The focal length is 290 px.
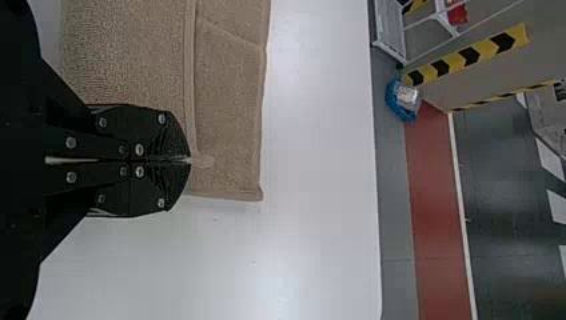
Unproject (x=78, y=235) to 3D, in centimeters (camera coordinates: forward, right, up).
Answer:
(21.6, -15.7, -5.8)

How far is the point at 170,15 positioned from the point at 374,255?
0.398 m

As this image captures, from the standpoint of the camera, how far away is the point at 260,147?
1.081ft

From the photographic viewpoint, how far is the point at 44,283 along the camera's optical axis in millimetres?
199

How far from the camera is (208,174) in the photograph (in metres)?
0.281

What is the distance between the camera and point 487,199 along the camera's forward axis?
3.081m

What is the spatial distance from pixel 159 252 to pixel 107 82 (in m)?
0.151

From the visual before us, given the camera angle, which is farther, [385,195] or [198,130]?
[385,195]

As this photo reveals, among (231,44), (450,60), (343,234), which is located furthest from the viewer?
(450,60)

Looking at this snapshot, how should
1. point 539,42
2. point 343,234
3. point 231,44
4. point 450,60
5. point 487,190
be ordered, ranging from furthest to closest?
1. point 487,190
2. point 450,60
3. point 539,42
4. point 343,234
5. point 231,44

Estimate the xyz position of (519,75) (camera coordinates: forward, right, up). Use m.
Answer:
(2.092, 1.695, 0.609)

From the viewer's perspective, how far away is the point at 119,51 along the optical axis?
0.250 m

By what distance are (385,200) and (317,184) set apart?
63.66 inches

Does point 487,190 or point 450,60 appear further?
point 487,190

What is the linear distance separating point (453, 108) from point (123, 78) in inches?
115.23

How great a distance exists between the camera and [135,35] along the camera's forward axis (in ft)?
0.855

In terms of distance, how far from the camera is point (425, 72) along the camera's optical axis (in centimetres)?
218.2

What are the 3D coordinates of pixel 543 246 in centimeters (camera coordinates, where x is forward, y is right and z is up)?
(415.2, 370.5, -126.2)

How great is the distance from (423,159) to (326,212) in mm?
2192

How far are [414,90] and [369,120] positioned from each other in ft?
6.145

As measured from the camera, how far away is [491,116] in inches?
148.73

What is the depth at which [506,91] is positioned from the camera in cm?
230.1

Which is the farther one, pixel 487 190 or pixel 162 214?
pixel 487 190
